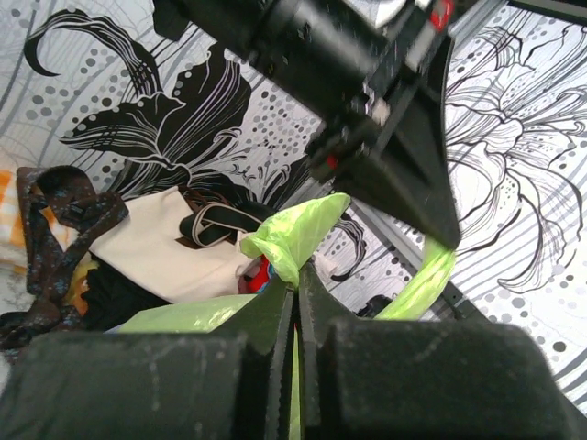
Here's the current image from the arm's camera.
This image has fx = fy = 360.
- From the camera, how far is the surface at (99, 66) (mm)?
- Approximately 554 mm
- camera distance: the surface at (548, 351) less than the surface at (288, 115)?
- Yes
- Any idea how far the surface at (304, 171) is from the surface at (99, 66) (mm)?
- Approximately 487 mm
- I want to know how far the surface at (498, 312) is from the camera. Measure in mm.
- Approximately 589 mm
- I want to know how far the surface at (288, 115) is from the surface at (548, 351). Measure in mm.
- Approximately 625 mm
- distance the surface at (99, 31) and the surface at (474, 275)
Measure in mm.
- Approximately 726 mm
- Roughly how much farther back than the surface at (474, 275) is the surface at (304, 171) (mm)?
- Approximately 260 mm
